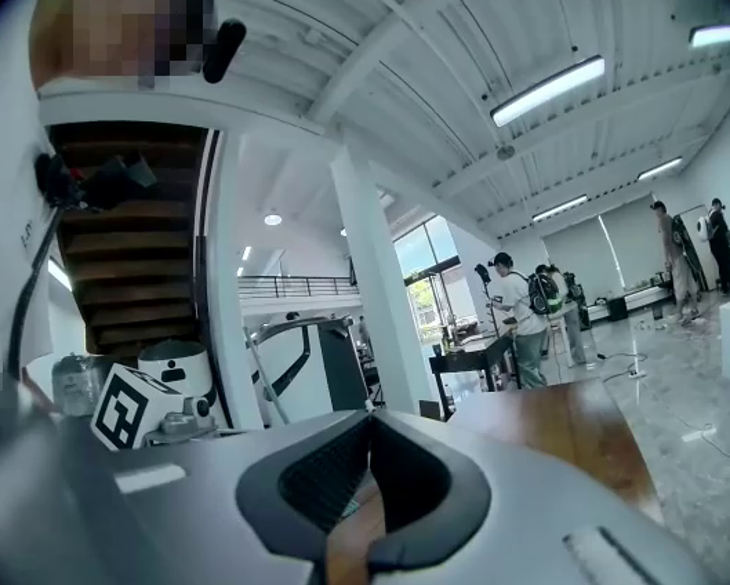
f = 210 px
<question>Which of the two, pixel (490, 152) or pixel (543, 391), is further from the camera?</question>
<answer>pixel (490, 152)</answer>
<question>Which lies at a shorter distance from the camera: pixel (367, 295) or pixel (475, 231)?</question>
<answer>pixel (367, 295)</answer>
<question>What's the distance between pixel (475, 231) and pixel (486, 129)? Use m.</question>
<answer>2.22</answer>
<question>closer to camera: pixel (391, 148) or pixel (387, 349)?</question>
<answer>pixel (387, 349)</answer>
